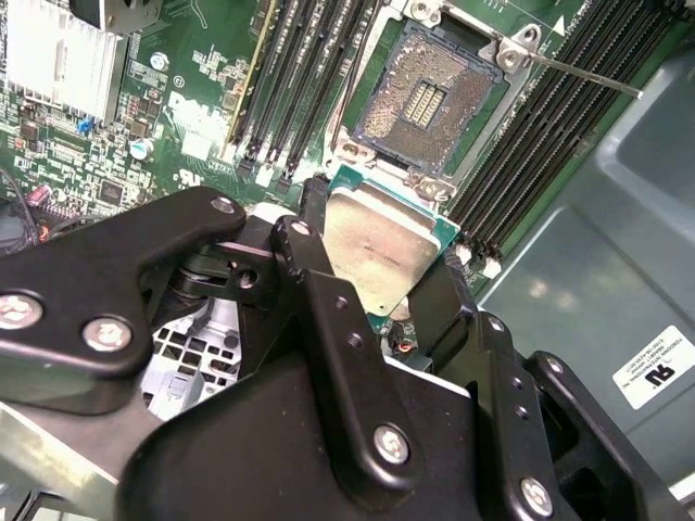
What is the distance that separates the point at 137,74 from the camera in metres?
0.201

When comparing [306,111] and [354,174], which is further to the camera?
[306,111]

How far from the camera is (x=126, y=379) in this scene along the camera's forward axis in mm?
60

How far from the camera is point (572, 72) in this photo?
16.2 centimetres

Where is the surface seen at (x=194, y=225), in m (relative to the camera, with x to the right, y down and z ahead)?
(-0.033, -0.007, 0.095)

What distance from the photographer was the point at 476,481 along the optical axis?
7.4 cm

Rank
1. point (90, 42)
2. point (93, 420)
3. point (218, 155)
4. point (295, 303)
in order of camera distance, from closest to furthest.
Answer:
1. point (93, 420)
2. point (295, 303)
3. point (90, 42)
4. point (218, 155)

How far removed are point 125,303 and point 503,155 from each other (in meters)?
0.201

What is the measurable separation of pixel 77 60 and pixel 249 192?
9.7 cm

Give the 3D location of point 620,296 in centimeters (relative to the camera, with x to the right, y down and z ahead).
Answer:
(11.4, 1.7, 17.7)

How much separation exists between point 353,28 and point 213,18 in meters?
0.062

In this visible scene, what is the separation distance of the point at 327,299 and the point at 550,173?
0.605ft

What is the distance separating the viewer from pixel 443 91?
0.671 feet

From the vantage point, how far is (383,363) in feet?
0.256

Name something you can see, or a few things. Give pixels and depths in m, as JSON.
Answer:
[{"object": "cpu", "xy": [380, 244], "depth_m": 0.147}]

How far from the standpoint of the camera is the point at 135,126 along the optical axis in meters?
0.211

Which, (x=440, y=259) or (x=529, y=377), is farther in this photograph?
(x=440, y=259)

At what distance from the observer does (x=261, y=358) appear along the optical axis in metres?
0.100
